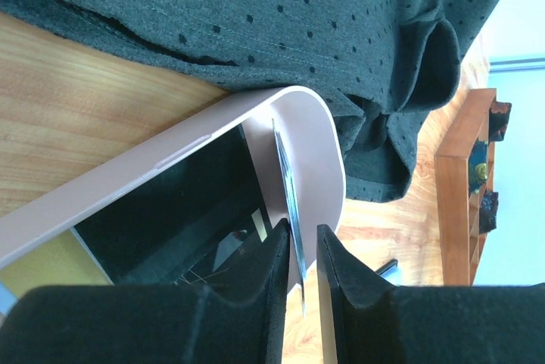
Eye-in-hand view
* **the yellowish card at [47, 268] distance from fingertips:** 98 mm
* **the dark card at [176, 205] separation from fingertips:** 58 mm
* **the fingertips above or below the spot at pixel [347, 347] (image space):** above
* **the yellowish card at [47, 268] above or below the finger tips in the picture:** below
